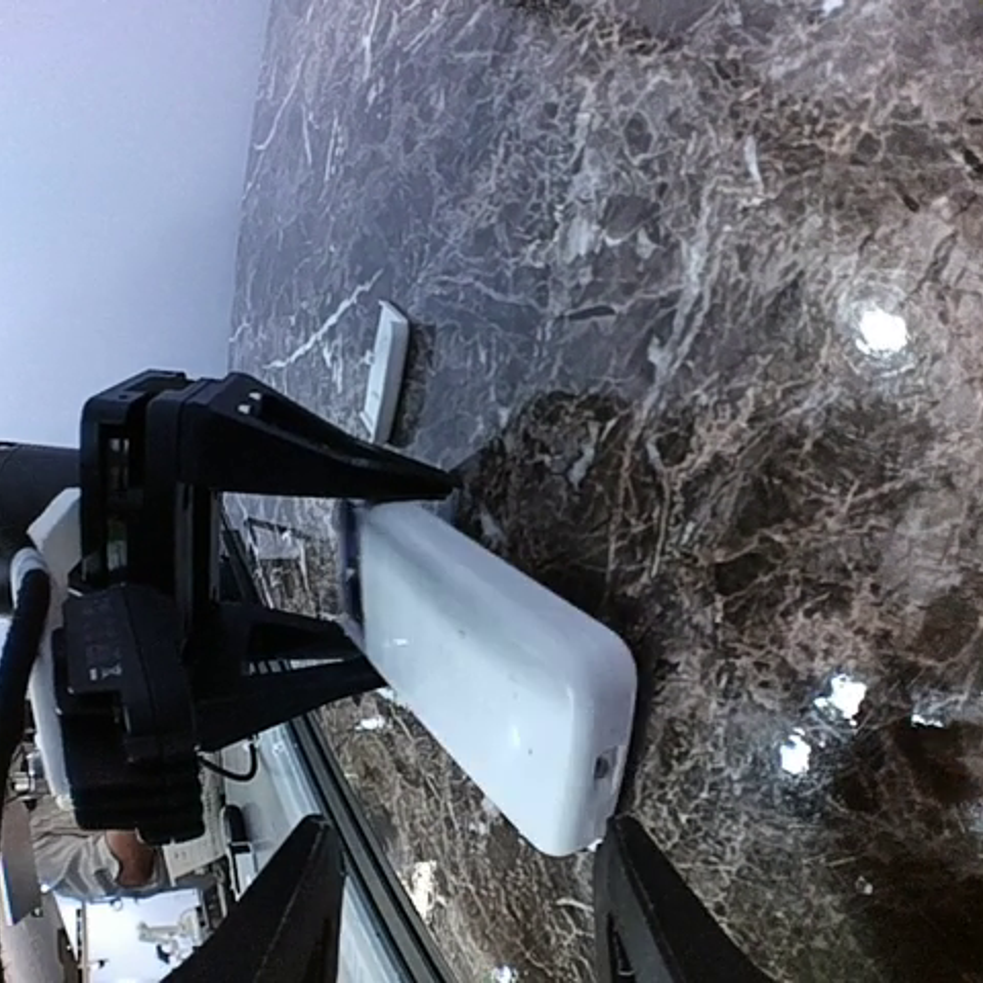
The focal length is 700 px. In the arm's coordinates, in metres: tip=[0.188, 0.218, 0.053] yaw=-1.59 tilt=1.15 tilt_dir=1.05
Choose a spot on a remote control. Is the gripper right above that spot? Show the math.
Remote control: at (488, 676)
Where the gripper would land: (707, 780)
Gap right in the picture ≈ -0.047 m
Gap up in the picture ≈ 0.013 m
Picture right, in the arm's axes = (cos(yaw), sin(yaw)) = (cos(-1.59), sin(-1.59)) = (-0.019, -1.000)
Picture up, in the arm's axes = (-sin(yaw), cos(yaw)) = (1.000, -0.019)
Move = gap right × picture right + gap up × picture up = -0.047 × (-0.019, -1.000) + 0.013 × (1.000, -0.019) = (0.014, 0.047) m
Target = tip + move = (0.188, 0.218) + (0.014, 0.047) = (0.202, 0.265) m
Distance to move = √(0.014² + 0.047²) = 0.049 m
Lined up (within 0.02 m)? 0.049 ≥ 0.02, so no
